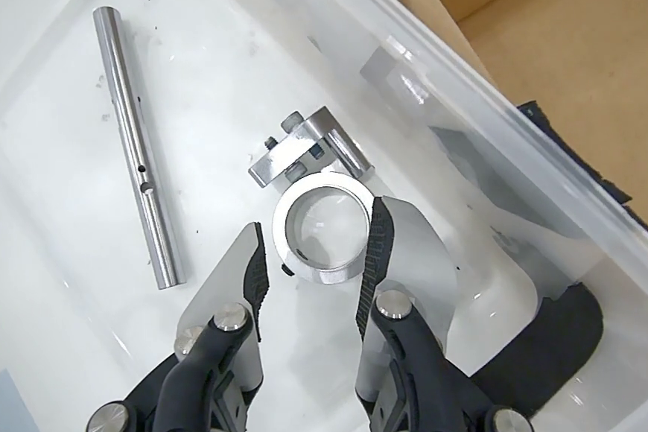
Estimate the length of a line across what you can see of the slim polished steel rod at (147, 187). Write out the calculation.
Real size ≈ 15.2 cm
Endpoints: (102, 7), (172, 286)
Size in the image = √((172 − 102)² + (286 − 7)²) = 288 px
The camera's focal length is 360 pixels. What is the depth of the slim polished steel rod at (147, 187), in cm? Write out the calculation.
Depth = focal length × real size ÷ size in the image = 360 × 15.2 ÷ 288 = 19.0 cm
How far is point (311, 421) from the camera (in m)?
0.173
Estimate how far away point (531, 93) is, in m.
0.148
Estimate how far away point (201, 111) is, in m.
0.183
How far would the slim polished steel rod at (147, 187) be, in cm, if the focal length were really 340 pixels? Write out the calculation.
Depth = focal length × real size ÷ size in the image = 340 × 15.2 ÷ 288 = 17.9 cm
